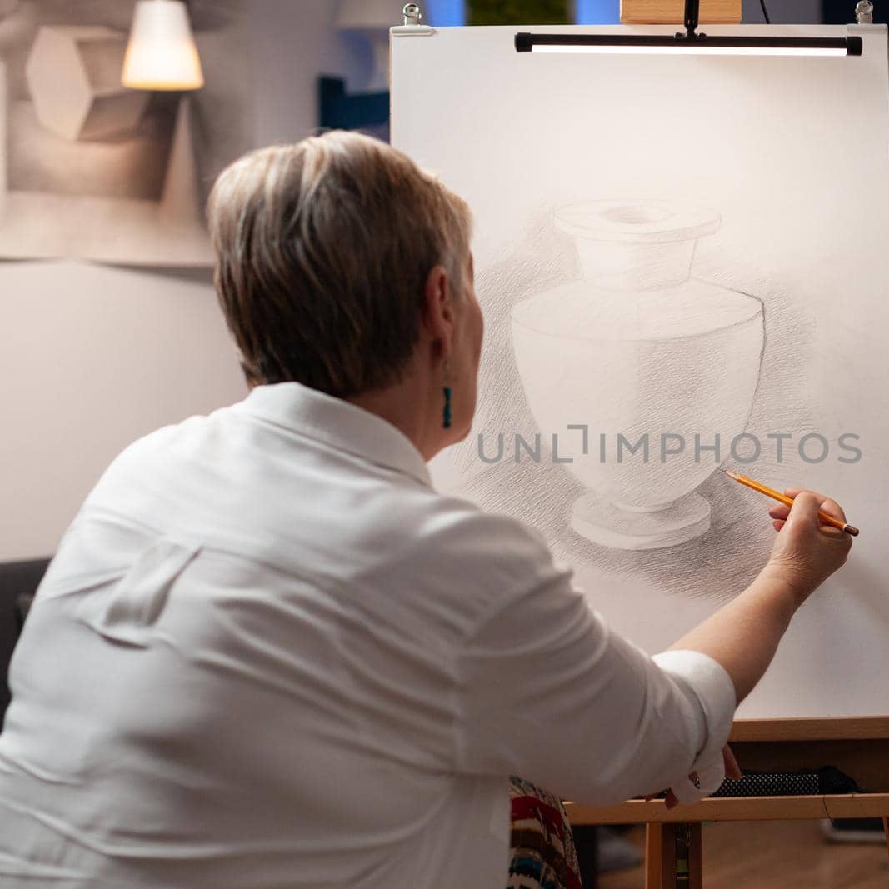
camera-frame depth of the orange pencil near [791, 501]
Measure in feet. 7.0 ft
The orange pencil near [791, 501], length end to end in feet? 0.5 ft
